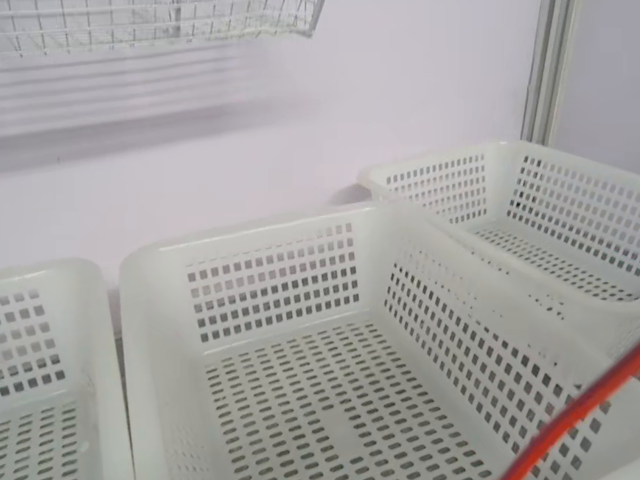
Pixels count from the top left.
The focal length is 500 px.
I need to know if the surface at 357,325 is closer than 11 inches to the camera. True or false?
false
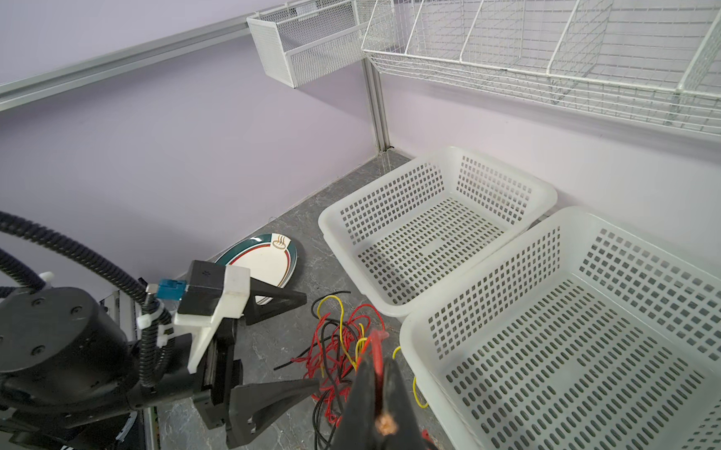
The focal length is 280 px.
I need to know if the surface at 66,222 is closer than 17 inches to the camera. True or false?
false
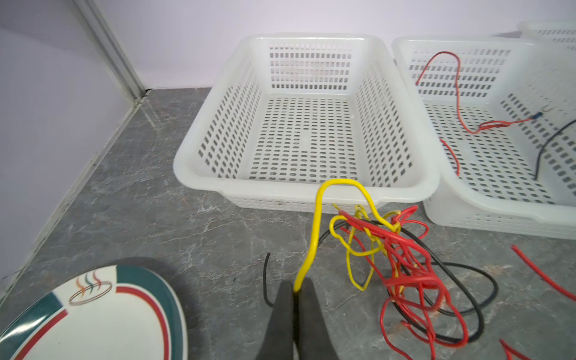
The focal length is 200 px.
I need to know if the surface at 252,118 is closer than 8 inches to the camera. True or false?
false
